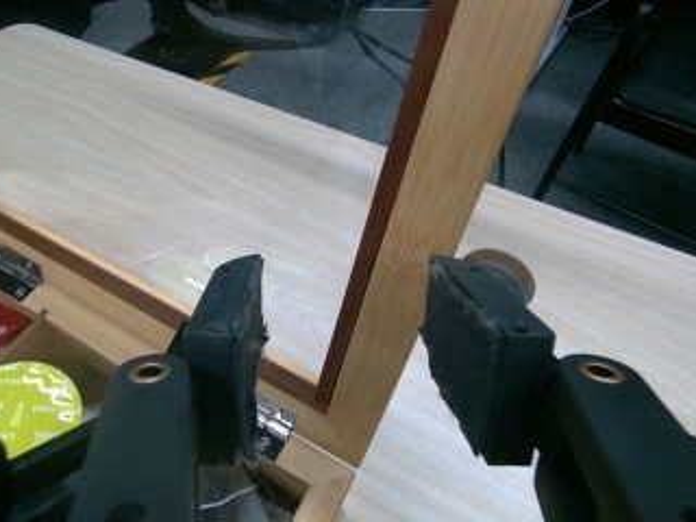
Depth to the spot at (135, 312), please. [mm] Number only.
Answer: 188
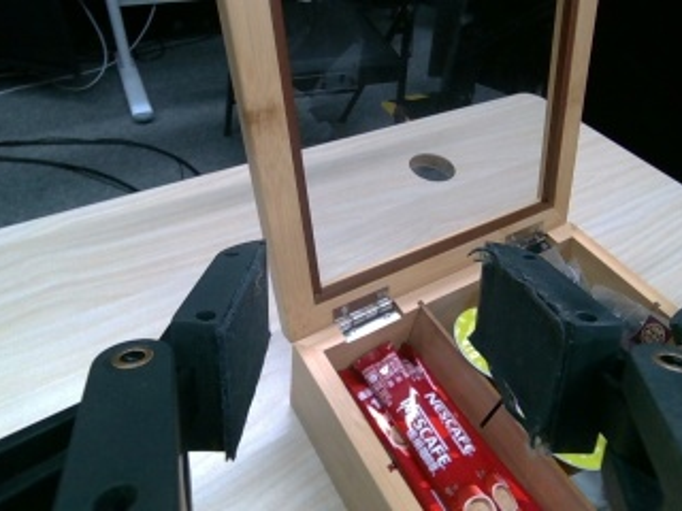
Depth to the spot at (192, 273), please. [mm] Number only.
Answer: 368
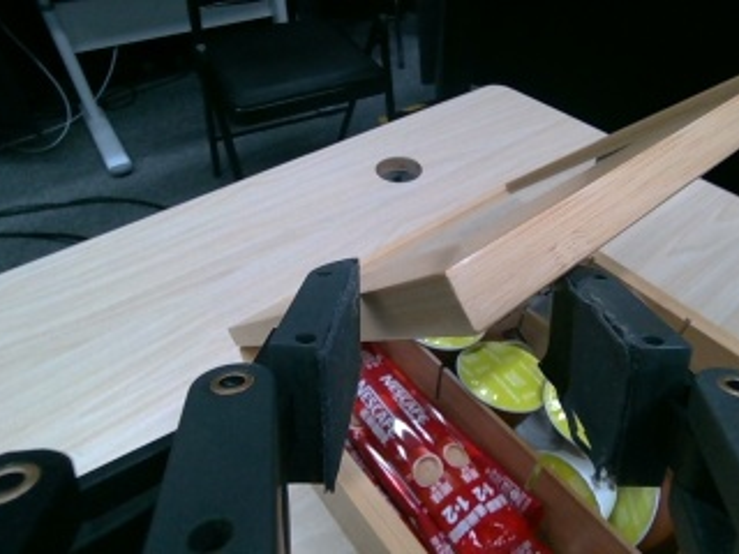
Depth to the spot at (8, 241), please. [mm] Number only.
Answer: 1438
